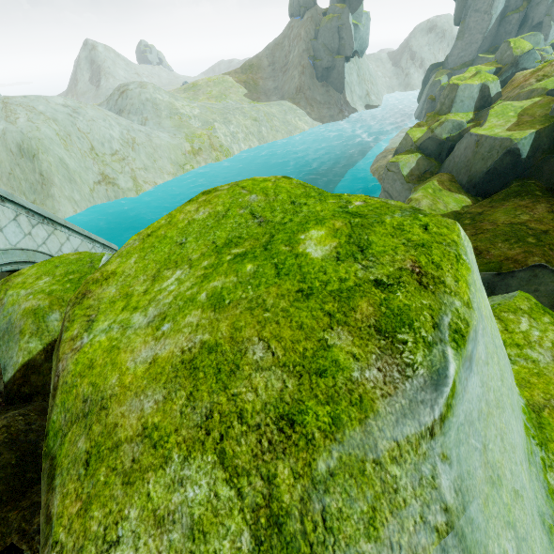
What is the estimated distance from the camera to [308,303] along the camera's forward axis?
4.02ft

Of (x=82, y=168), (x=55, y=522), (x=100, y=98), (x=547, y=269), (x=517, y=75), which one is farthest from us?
(x=100, y=98)

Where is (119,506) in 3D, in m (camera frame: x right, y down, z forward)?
(-0.51, 0.75, 1.00)

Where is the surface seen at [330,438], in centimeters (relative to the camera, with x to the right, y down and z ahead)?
(17, 50, 93)

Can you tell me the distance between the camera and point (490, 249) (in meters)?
9.60

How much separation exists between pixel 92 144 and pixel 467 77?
32311 millimetres

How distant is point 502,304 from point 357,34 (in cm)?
6182

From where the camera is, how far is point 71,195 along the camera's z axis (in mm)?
27105

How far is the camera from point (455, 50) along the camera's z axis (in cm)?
3999

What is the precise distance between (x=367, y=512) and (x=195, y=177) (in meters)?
36.5

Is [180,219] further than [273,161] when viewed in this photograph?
No

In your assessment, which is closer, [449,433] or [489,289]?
[449,433]

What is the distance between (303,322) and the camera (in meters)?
1.18

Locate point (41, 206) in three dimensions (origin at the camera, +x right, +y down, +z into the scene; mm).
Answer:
(-20054, -6060, 26235)

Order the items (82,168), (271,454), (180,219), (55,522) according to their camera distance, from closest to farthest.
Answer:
(271,454) < (55,522) < (180,219) < (82,168)

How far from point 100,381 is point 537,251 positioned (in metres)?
11.6

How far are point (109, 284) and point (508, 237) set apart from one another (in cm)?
1193

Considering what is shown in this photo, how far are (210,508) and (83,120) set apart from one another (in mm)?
35959

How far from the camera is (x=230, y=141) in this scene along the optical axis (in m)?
38.3

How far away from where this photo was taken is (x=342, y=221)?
65.3 inches

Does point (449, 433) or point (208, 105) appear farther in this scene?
point (208, 105)

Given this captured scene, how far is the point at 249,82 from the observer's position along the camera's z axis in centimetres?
5183

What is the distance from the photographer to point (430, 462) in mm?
919
